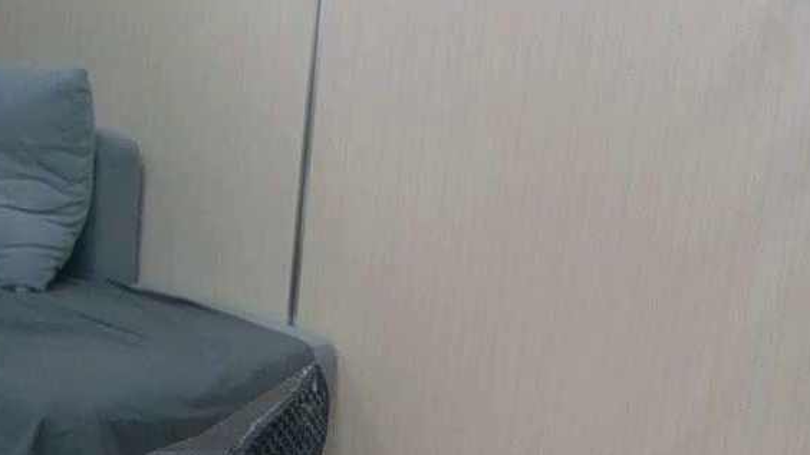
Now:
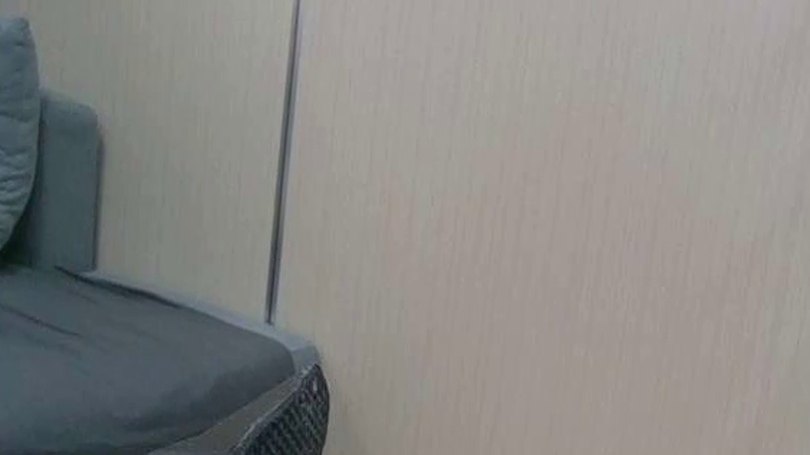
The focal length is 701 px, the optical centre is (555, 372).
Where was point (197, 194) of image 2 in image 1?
[228, 215]
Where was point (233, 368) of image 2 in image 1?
[267, 360]
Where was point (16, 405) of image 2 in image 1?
[109, 384]
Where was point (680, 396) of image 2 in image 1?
[644, 379]
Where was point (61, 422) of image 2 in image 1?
[142, 398]
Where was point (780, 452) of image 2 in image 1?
[729, 424]
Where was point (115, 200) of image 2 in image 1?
[156, 221]
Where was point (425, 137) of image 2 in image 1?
[425, 162]
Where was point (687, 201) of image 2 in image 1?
[647, 213]
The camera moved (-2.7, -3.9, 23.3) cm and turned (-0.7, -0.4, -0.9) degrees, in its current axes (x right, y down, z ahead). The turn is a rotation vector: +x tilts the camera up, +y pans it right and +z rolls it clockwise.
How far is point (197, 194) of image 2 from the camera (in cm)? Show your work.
Match in image 1: (228, 215)
Lens distortion: small, but non-square pixels can throw off triangulation
Depth ≈ 145.5 cm
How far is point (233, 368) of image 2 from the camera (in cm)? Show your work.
Match in image 1: (267, 360)
Lens distortion: small
Corrected for the turn = (267, 360) rotated by (0.7, 0.4, 0.9) degrees = (273, 347)
Shift in x = 273 − 233 = 40 px
Pixels from centre = 273 − 555 = -282 px
Depth = (focal length × move right − pixels from centre × move ahead) / shift = (701 × (-2.7) − (-282) × 23.3) / 40 = (-1892.7 − (-6570.6)) / 40 = 4677.9 / 40 = 116.9 cm
